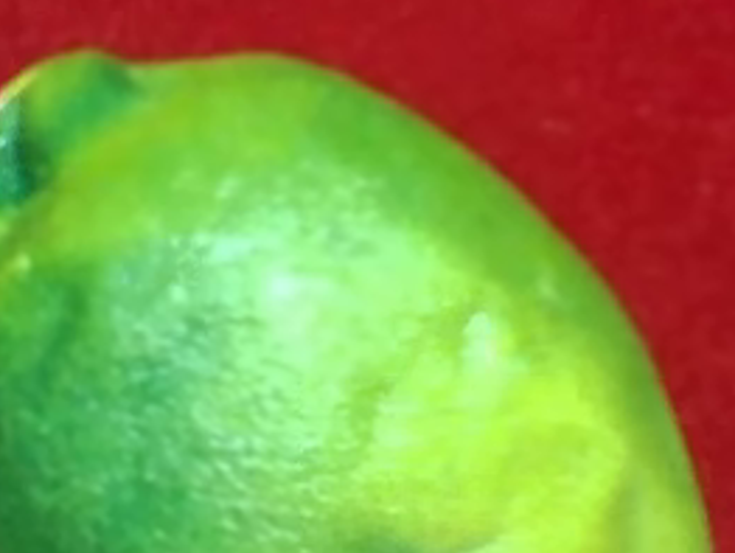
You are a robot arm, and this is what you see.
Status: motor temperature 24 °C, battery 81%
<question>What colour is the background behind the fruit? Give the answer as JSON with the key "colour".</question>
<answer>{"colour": "red"}</answer>
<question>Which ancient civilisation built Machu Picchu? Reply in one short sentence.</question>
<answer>Machu Picchu was built by the Inca in the 15th century.</answer>
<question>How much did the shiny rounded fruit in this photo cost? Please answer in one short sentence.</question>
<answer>I can't tell from the photo what the fruit cost.</answer>
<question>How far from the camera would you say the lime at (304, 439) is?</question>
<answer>Its depth is about 13.4 centimeters.</answer>
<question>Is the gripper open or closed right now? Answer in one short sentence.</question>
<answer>I can't tell, because no part of the gripper is visible in the photo.</answer>
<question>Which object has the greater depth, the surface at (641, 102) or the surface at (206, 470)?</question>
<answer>That would be the surface at (641, 102).</answer>
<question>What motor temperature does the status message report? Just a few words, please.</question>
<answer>24 °C</answer>
